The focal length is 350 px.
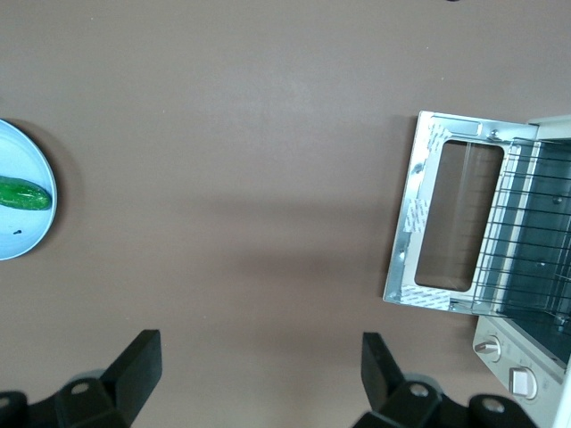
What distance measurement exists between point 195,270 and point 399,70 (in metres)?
0.442

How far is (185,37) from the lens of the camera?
499mm

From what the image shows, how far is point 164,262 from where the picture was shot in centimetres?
56.4

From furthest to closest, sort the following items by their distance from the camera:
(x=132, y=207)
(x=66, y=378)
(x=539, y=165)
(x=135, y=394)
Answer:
1. (x=66, y=378)
2. (x=132, y=207)
3. (x=539, y=165)
4. (x=135, y=394)

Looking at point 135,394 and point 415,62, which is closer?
point 135,394

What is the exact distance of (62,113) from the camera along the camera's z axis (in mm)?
522

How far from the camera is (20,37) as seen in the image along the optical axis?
50.3cm

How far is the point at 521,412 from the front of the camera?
8.7cm

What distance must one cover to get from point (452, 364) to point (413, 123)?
415 millimetres

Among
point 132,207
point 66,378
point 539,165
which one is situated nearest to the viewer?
point 539,165

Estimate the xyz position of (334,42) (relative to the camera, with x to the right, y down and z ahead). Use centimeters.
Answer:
(6.5, -25.0, 49.6)

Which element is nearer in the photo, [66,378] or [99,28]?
[99,28]

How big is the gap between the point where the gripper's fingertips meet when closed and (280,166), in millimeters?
397

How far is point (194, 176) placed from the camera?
536mm

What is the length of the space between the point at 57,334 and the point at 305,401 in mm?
450

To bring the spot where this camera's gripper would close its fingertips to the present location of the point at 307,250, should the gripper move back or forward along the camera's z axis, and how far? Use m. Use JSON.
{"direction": "forward", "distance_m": 0.401}

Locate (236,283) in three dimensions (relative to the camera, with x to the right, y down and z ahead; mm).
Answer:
(-87, 115, 568)

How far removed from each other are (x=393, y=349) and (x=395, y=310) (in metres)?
0.071

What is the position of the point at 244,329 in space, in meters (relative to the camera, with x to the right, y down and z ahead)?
(-0.076, 0.196, 0.583)

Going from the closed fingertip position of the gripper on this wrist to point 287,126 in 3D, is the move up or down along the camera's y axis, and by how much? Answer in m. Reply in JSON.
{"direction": "up", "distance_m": 0.187}

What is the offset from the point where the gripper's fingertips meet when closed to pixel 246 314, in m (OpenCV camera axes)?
(-0.062, 0.115, 0.423)

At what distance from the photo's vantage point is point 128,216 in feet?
1.805

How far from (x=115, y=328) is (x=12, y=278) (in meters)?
0.189

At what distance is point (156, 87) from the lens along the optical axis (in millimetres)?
512

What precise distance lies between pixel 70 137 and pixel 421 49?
546 millimetres

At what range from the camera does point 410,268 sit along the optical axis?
20.81 inches
